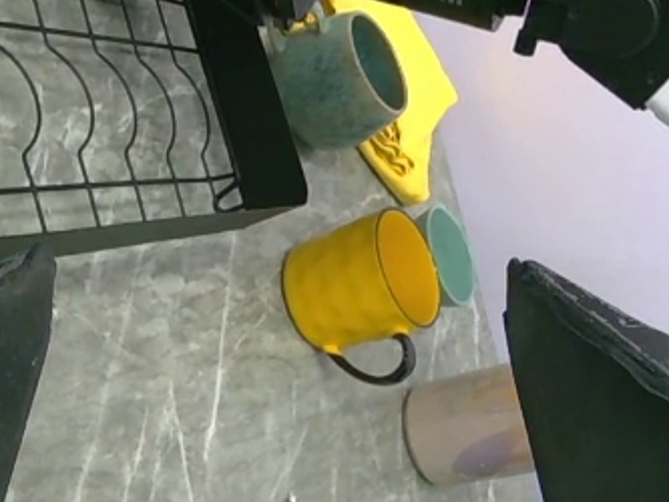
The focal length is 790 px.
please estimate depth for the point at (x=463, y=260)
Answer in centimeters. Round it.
74cm, roughly.
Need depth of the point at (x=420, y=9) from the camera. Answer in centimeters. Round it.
Roughly 38cm from the viewpoint.
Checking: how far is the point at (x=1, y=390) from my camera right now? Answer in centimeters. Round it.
13cm, roughly.
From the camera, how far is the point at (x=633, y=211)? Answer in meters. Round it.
0.86m, roughly.
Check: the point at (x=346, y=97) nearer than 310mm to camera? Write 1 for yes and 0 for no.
0
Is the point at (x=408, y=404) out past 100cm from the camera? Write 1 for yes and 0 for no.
0
